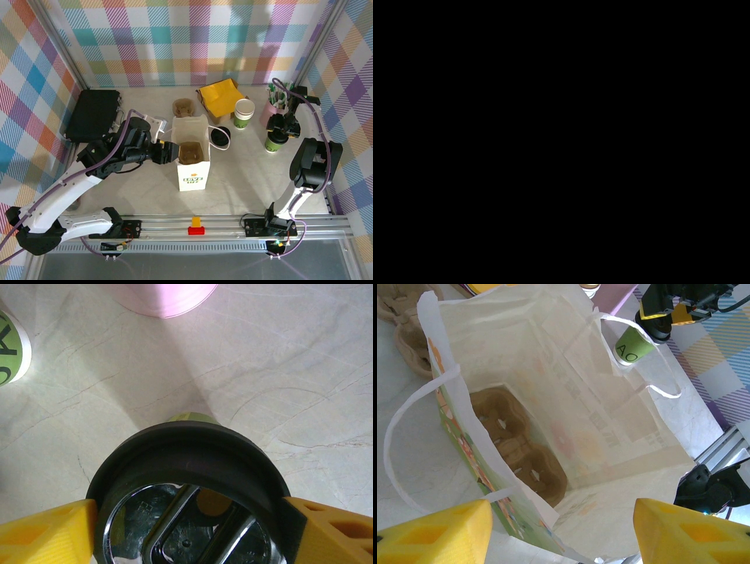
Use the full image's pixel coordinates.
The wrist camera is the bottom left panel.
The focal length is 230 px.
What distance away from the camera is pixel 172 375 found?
190mm

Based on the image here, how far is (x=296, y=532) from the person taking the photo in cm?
7.8

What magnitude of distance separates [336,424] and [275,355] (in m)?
0.078

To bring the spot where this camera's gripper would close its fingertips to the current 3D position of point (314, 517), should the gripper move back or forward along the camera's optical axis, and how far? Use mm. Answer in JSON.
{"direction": "back", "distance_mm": 23}

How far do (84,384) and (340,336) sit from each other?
0.684ft

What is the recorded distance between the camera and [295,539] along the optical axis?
0.260 feet

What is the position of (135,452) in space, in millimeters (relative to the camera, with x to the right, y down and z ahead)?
(-18, 10, 85)

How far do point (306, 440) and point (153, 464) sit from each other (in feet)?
0.549

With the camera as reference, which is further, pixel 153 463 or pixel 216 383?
pixel 216 383

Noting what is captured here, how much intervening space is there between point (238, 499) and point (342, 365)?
167 millimetres

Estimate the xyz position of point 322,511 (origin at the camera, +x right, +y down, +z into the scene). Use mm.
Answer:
(46, 29, 76)

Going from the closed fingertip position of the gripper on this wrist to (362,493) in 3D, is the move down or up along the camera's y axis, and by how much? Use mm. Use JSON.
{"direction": "down", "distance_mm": 27}

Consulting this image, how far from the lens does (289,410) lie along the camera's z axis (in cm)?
19.0

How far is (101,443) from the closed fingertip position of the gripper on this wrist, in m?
0.141

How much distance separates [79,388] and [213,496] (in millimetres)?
162

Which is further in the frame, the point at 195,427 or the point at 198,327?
the point at 198,327

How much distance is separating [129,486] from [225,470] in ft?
0.105

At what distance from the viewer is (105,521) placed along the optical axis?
8.2 cm

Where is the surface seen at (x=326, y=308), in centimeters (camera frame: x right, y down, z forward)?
(10.7, -8.7, 16.9)

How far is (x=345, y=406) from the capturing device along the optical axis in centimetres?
18.7

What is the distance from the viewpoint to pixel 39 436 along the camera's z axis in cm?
21.2

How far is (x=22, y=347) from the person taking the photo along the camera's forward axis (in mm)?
179

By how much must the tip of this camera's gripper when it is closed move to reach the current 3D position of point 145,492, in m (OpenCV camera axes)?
(-0.016, -0.010, -0.008)

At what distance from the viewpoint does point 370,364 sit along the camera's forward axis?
0.177m
